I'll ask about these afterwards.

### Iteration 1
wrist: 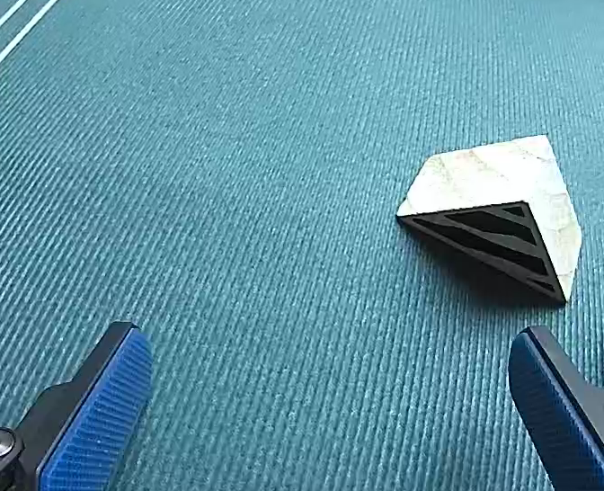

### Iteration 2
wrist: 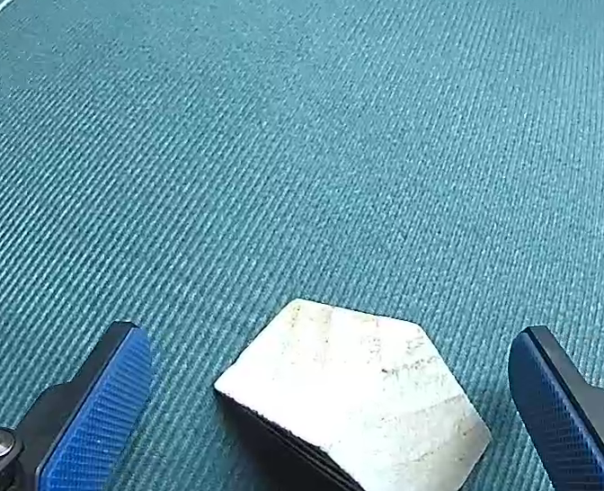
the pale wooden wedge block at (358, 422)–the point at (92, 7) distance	17.9 cm
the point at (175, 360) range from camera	12.5 cm
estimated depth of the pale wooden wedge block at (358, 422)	9.2 cm
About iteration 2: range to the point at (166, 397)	12.1 cm
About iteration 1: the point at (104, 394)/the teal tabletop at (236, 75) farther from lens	the teal tabletop at (236, 75)
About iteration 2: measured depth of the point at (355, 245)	14.2 cm
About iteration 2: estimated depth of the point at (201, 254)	13.9 cm
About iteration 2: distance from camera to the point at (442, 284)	13.7 cm
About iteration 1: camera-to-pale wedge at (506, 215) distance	13.7 cm
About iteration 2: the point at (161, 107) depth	16.3 cm
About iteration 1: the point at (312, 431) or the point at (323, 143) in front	the point at (312, 431)
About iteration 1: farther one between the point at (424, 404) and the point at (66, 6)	the point at (66, 6)
